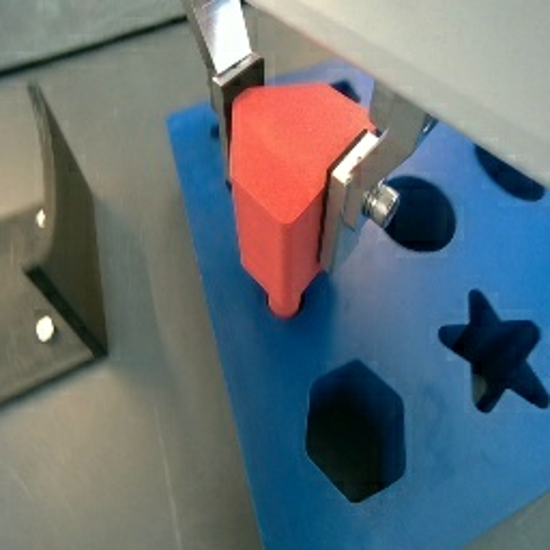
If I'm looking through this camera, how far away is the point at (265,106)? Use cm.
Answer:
12.6
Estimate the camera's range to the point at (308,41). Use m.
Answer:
0.347
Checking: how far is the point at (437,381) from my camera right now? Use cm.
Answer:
13.3
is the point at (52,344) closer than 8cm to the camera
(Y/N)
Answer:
N
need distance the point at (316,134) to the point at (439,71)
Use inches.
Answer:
2.2
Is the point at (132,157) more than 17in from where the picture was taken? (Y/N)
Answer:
N
